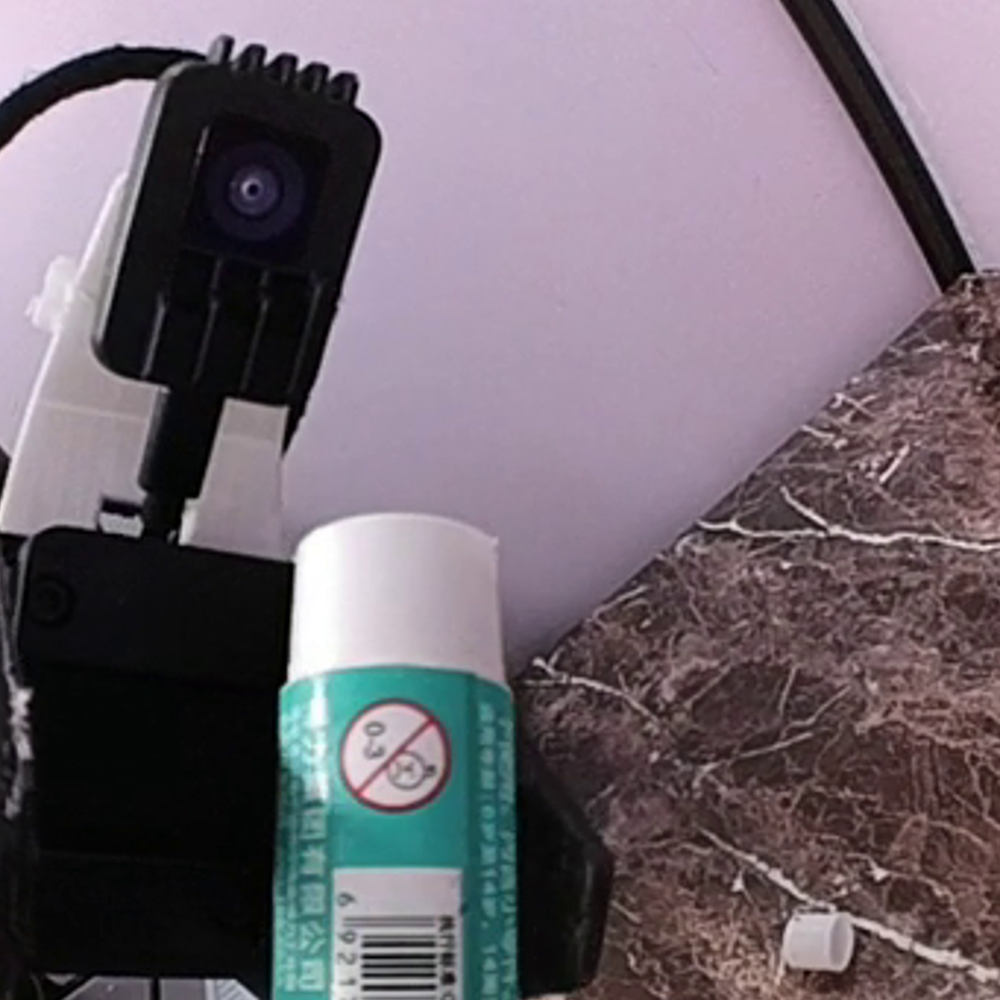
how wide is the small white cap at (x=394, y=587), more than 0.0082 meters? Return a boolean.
True
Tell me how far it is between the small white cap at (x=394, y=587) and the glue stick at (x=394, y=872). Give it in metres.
0.027
